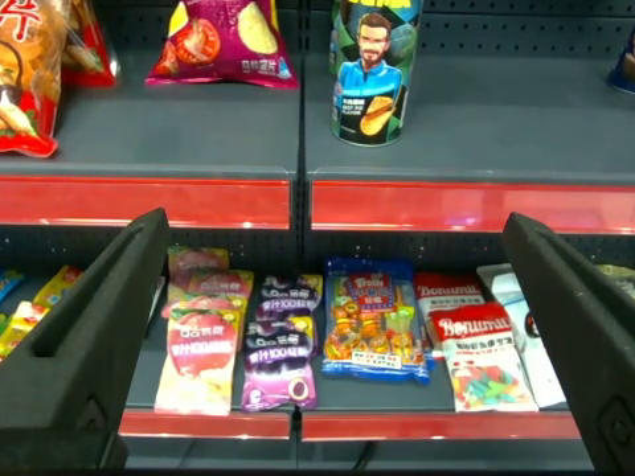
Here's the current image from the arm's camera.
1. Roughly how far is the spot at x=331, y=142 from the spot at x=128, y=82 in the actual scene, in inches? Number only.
10.3
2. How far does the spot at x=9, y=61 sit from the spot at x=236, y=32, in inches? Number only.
8.2
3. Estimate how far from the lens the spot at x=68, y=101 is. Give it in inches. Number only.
17.4
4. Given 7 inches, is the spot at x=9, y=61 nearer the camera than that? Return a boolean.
False
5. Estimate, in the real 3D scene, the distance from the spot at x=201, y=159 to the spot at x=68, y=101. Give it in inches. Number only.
8.0
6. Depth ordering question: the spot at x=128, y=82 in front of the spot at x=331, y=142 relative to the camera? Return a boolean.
False
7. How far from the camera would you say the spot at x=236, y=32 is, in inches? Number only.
17.6
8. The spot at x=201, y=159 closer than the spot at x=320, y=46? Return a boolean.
True
